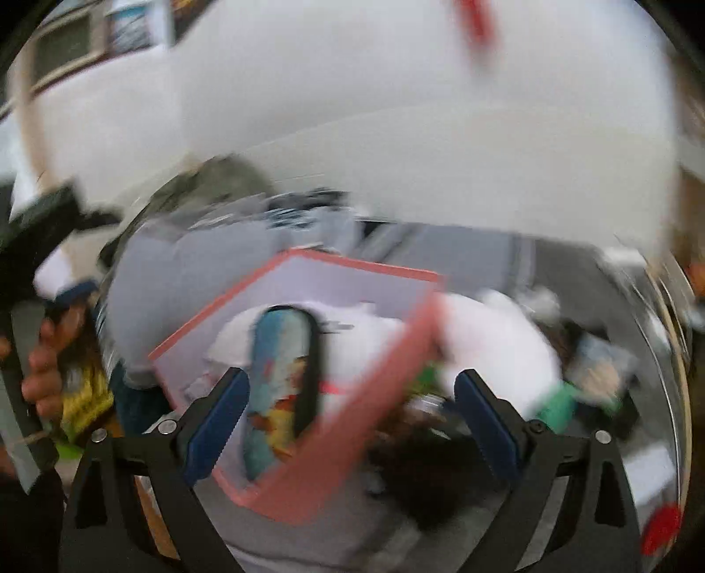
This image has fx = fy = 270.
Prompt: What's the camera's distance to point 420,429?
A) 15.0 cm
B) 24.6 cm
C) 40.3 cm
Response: B) 24.6 cm

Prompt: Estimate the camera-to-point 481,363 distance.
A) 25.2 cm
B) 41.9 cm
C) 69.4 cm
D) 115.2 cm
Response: A) 25.2 cm

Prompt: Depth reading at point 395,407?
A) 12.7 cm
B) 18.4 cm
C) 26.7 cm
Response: C) 26.7 cm

